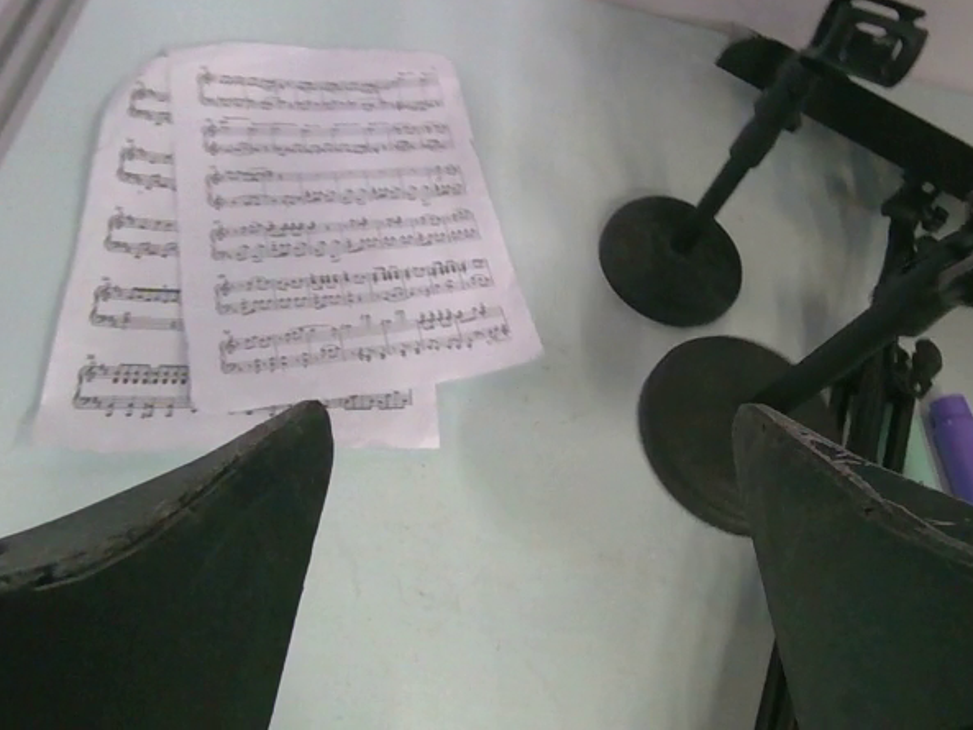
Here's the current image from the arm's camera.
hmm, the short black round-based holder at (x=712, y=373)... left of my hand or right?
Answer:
right
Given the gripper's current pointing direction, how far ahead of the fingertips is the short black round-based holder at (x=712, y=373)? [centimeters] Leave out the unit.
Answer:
14.6
